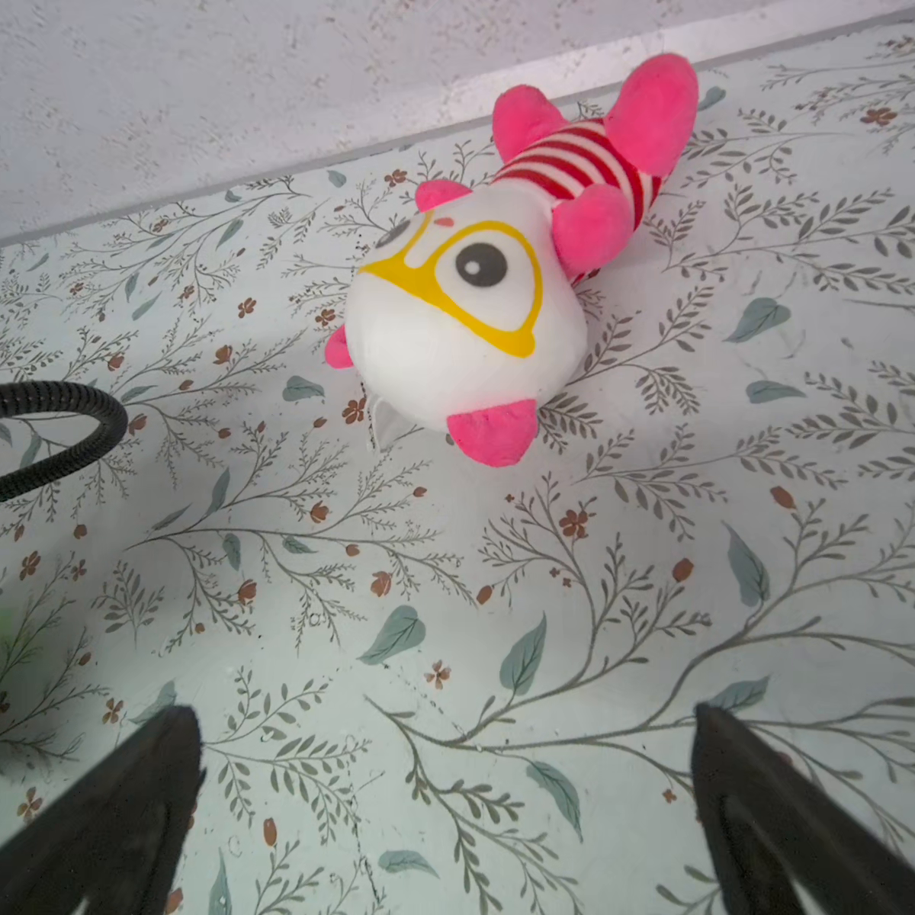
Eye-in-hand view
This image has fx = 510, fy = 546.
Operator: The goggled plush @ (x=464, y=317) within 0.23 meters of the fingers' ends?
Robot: Yes
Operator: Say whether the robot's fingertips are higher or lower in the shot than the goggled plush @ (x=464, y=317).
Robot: Lower
